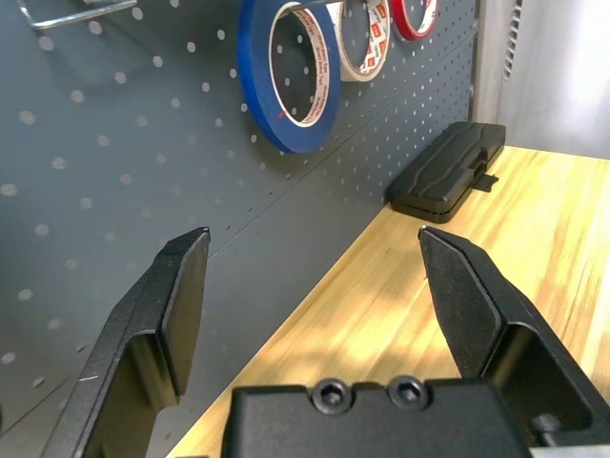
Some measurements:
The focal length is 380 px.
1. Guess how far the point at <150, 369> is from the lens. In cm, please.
About 8.3 cm.
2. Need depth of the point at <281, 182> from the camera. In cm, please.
About 33.4 cm.
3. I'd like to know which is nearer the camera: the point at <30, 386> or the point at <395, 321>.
The point at <30, 386>.
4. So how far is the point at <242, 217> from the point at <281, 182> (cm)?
About 5.2 cm.
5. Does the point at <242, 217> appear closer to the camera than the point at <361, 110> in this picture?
Yes.
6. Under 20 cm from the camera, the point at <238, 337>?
No.
